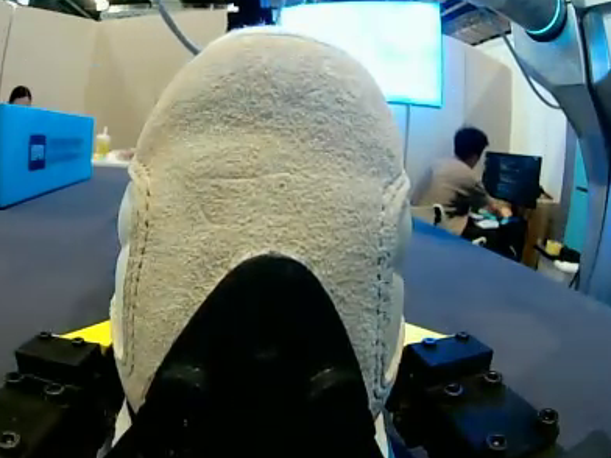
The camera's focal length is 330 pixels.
- nearest to cam (the point at (x=175, y=119)|the point at (x=153, y=75)): the point at (x=175, y=119)
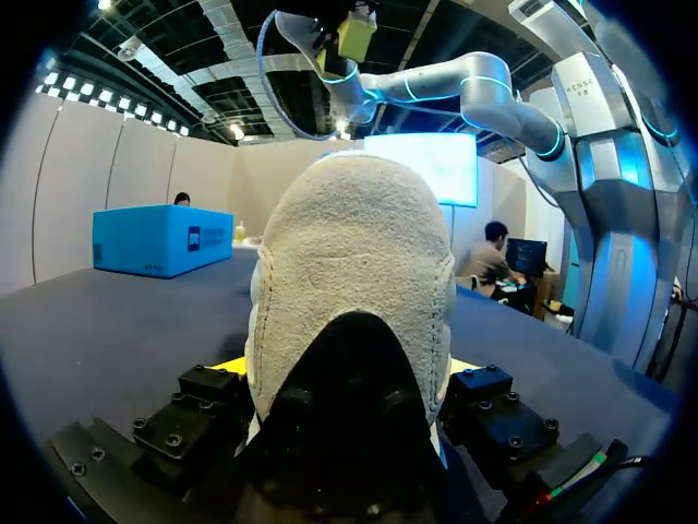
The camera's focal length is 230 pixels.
- nearest to cam (the point at (x=485, y=253)|the point at (x=460, y=381)): the point at (x=460, y=381)
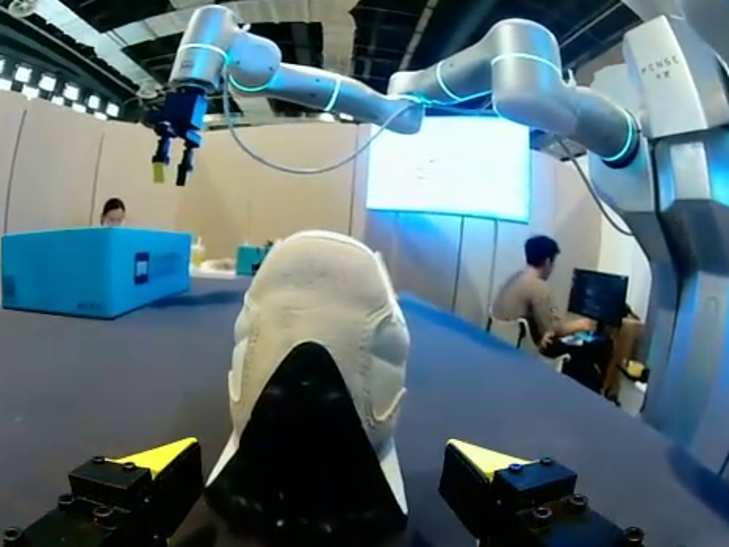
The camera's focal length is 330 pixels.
- nearest to cam (the point at (x=221, y=322)|the point at (x=82, y=349)): the point at (x=82, y=349)
